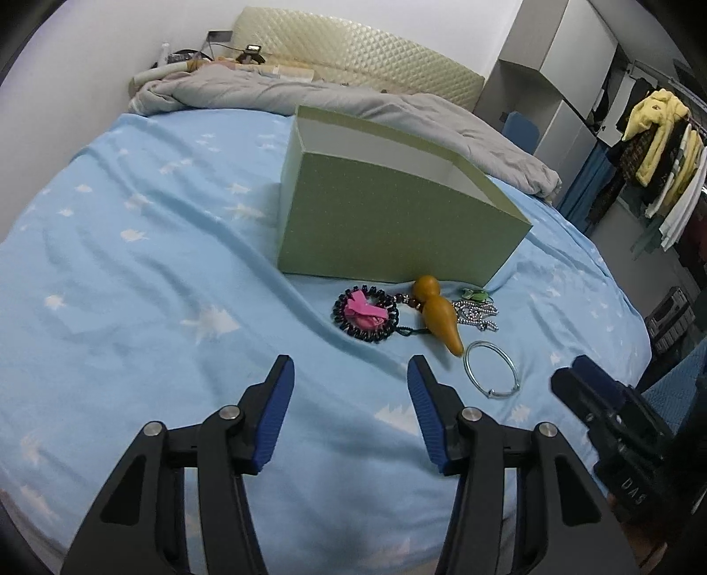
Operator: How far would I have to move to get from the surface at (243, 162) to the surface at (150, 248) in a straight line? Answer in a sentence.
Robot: As the crow flies, the surface at (243, 162) to the surface at (150, 248) is 21.0 cm.
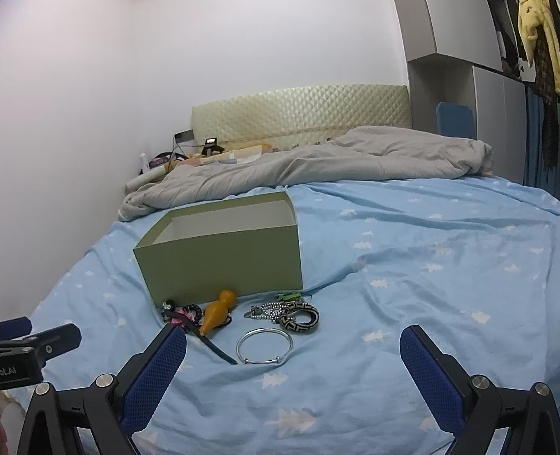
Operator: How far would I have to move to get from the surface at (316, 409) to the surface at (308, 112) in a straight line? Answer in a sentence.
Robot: As the crow flies, the surface at (316, 409) to the surface at (308, 112) is 192.7 cm.
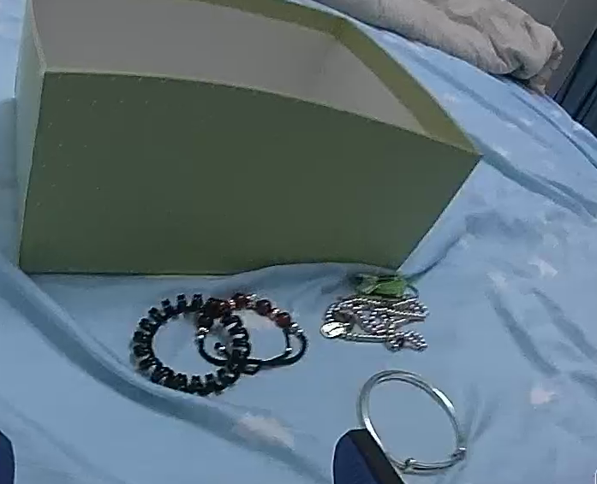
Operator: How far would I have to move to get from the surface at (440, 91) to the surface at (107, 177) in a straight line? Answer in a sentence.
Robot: As the crow flies, the surface at (440, 91) to the surface at (107, 177) is 63.3 cm.
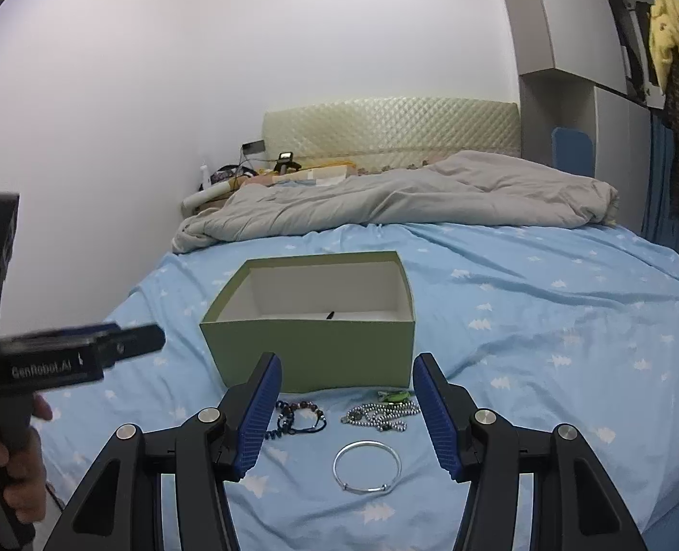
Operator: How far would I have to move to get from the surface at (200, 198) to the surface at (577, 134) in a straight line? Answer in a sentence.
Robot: As the crow flies, the surface at (200, 198) to the surface at (577, 134) is 227.5 cm.
